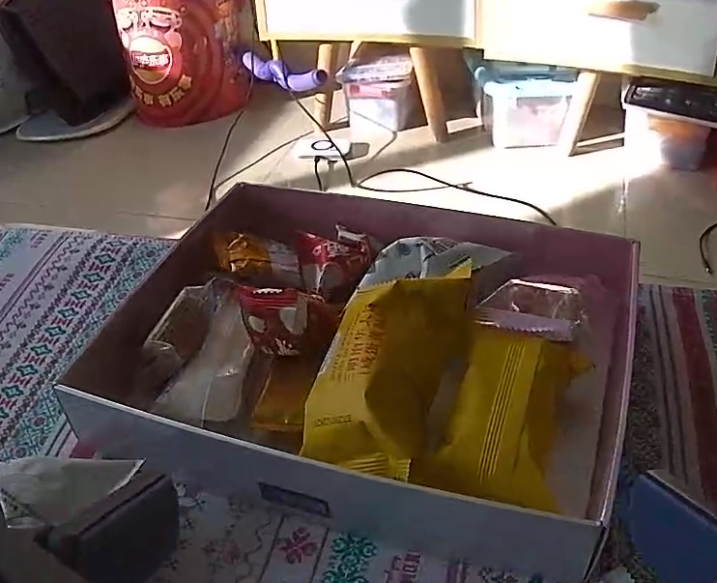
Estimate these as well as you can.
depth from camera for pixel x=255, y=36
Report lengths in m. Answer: Its depth is about 1.403 m.
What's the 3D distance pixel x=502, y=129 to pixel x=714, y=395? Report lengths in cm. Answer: approx 94.2 cm
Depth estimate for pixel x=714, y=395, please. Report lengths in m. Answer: It's 0.340 m away.
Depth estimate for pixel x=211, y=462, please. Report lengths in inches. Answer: It's about 11.6 in away.
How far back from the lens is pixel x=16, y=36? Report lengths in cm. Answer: Close to 127.4 cm.
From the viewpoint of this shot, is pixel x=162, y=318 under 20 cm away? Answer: nope
